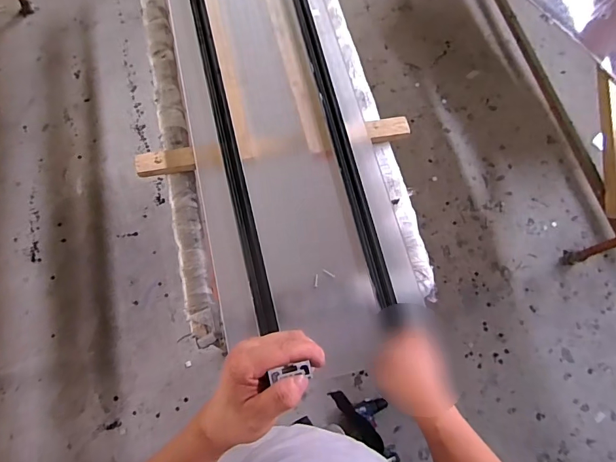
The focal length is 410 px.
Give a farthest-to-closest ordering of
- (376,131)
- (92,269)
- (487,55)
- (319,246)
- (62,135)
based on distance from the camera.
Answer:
1. (487,55)
2. (62,135)
3. (92,269)
4. (376,131)
5. (319,246)

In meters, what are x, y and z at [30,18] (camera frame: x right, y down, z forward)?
(-1.452, -1.111, 2.055)

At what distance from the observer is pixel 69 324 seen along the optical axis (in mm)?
1570

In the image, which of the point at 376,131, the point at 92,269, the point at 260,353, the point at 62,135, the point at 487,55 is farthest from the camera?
the point at 487,55

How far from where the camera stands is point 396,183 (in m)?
0.964

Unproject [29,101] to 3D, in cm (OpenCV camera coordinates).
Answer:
(-134.5, -62.4, 189.5)

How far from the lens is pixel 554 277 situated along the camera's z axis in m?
1.797

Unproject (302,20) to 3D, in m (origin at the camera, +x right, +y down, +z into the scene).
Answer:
(-0.014, -0.519, 1.010)

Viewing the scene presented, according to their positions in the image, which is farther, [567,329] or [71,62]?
[71,62]

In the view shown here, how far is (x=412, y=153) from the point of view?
1.916 meters

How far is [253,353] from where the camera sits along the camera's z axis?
36.5 cm

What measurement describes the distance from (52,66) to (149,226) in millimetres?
1021

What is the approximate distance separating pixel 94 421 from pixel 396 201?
133.5 cm

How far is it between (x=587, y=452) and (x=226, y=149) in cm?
166.7

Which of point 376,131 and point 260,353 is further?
point 376,131

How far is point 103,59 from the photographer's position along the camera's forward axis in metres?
2.012

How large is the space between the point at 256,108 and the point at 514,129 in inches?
61.06

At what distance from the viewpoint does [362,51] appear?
2.134 metres

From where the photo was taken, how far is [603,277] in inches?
70.65

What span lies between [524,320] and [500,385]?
282 mm

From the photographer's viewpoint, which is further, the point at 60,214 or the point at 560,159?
the point at 560,159

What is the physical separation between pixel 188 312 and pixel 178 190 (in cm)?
28.1

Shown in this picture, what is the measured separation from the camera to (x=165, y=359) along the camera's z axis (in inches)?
60.78
